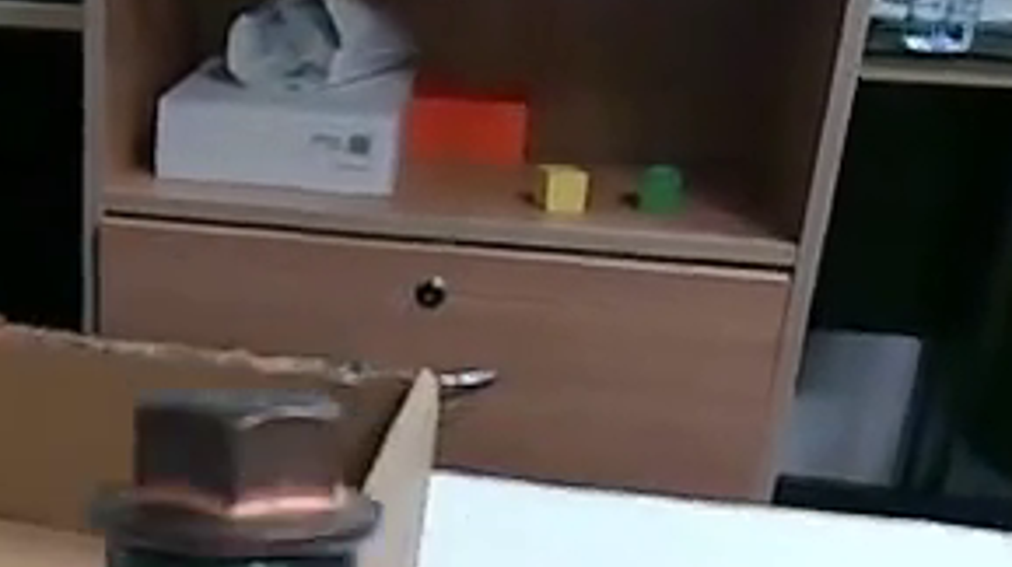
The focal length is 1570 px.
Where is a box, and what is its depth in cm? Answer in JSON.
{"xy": [232, 134], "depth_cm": 125.7}
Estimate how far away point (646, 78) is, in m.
1.409
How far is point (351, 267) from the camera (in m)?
1.203
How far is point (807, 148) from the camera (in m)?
1.162
